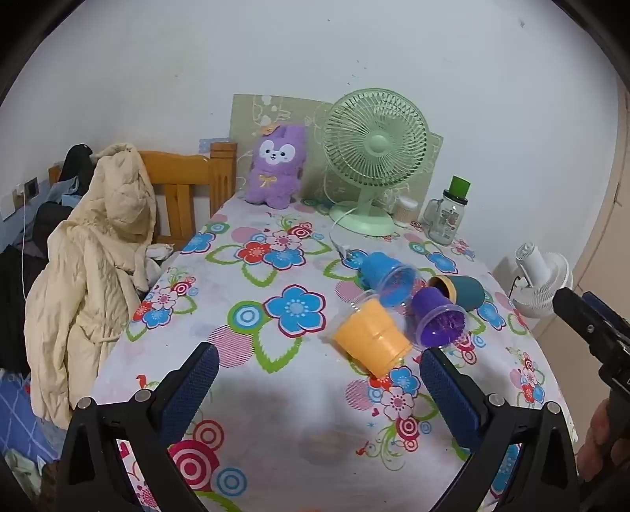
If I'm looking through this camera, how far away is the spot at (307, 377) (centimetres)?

About 24.5 centimetres.

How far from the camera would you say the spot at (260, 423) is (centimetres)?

About 19.3 centimetres.

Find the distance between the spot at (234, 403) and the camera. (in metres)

About 0.204 metres.

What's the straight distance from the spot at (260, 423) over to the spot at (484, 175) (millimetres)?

About 856 millimetres.

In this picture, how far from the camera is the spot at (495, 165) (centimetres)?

About 57.2 centimetres.

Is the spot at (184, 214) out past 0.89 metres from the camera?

No.

